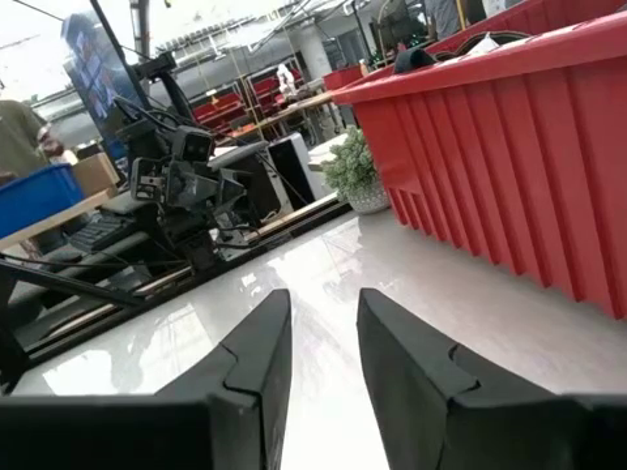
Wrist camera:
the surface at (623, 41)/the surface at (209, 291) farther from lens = surface at (209, 291)
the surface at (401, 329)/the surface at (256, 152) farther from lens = surface at (256, 152)
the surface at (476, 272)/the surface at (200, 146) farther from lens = surface at (200, 146)
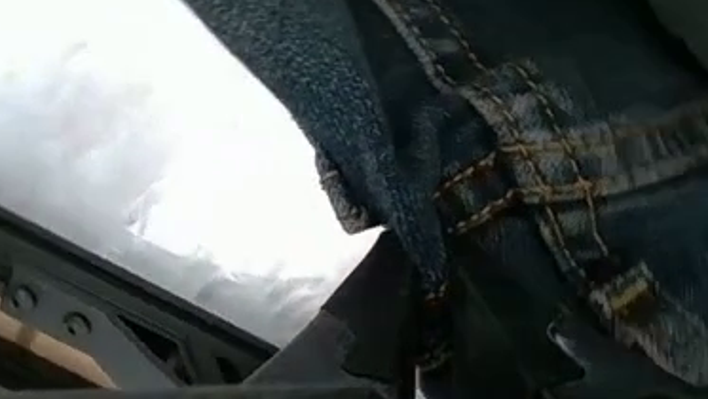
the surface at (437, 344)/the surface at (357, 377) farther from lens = surface at (437, 344)
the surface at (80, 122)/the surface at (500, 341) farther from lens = surface at (80, 122)
